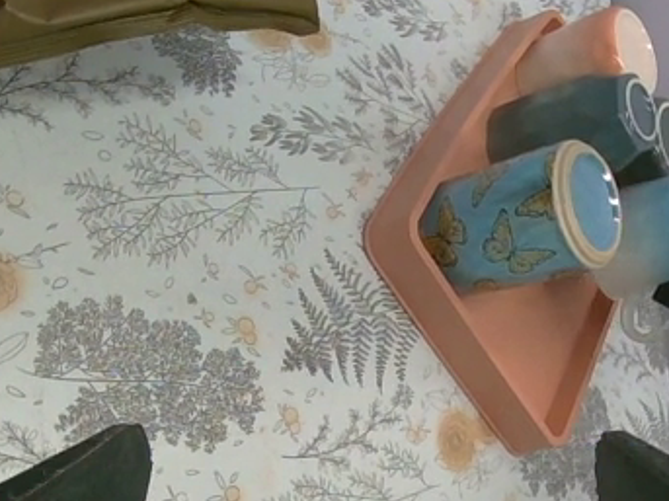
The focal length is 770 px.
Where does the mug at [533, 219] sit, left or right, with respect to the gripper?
right

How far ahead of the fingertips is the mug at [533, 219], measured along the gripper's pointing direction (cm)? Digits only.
28.0

